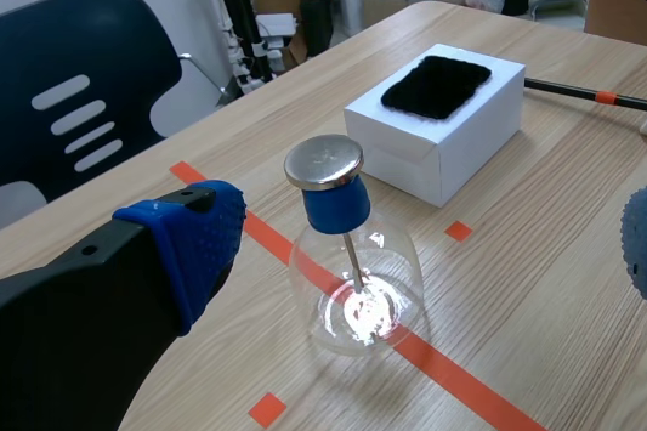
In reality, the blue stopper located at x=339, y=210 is 3.8 cm wide.
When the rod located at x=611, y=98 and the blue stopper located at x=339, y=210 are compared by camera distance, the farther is the rod.
